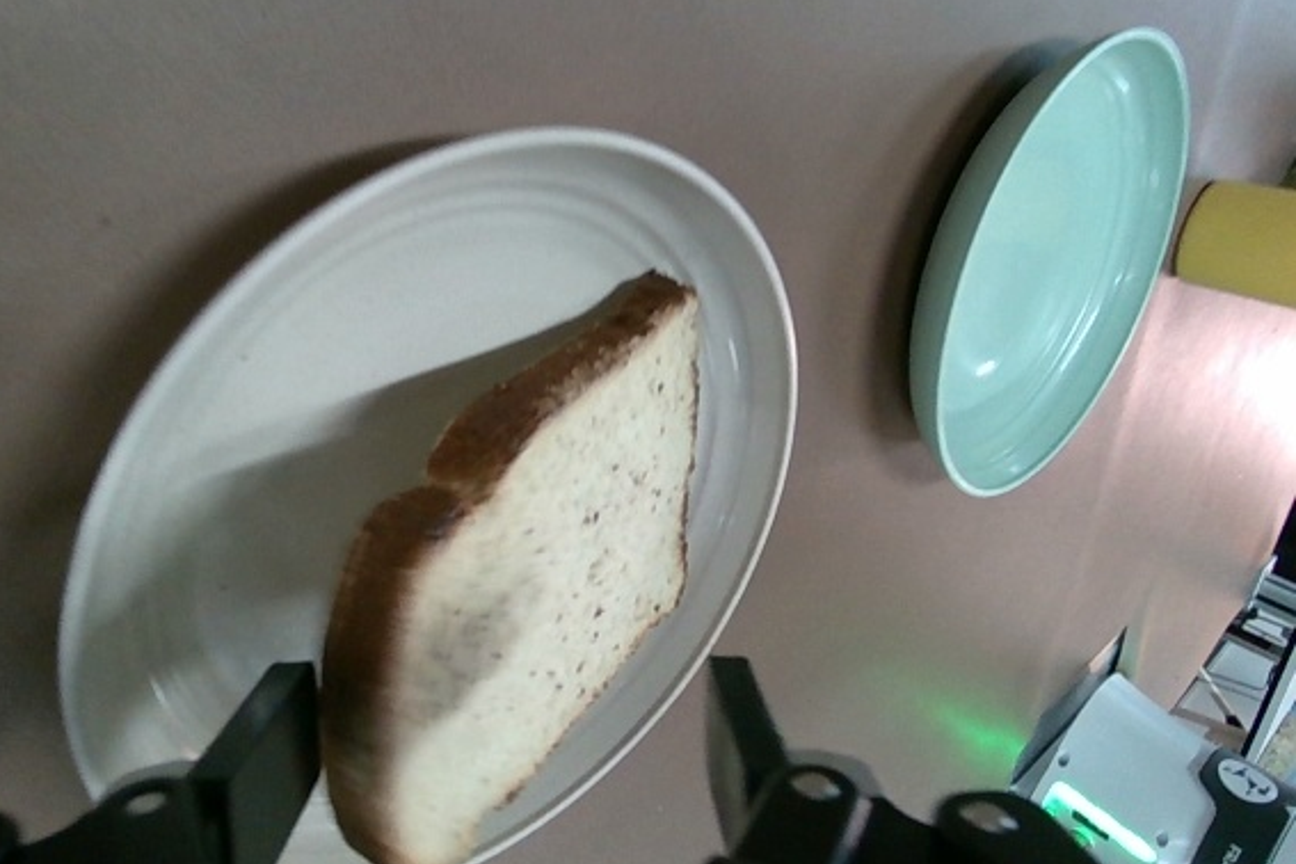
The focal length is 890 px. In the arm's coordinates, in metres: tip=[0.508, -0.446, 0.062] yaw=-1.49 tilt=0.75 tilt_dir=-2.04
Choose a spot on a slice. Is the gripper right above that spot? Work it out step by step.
Slice: pixel (522, 593)
Where the gripper would land: (484, 664)
Gap right in the picture ≈ 0.013 m
Gap up in the picture ≈ 0.008 m
Picture right, in the arm's axes = (cos(yaw), sin(yaw)) = (cos(-1.49), sin(-1.49)) = (0.081, -0.997)
Picture up, in the arm's axes = (-sin(yaw), cos(yaw)) = (0.997, 0.081)
Move = gap right · picture right + gap up · picture up = 0.013 · (0.081, -0.997) + 0.008 · (0.997, 0.081) = (0.009, -0.012) m
Goal = tip + move = (0.508, -0.446) + (0.009, -0.012) = (0.517, -0.458) m
Length of the move = √(0.009² + (-0.012)²) = 0.015 m
Lined up (within 0.02 m)? 0.015 < 0.02, so yes
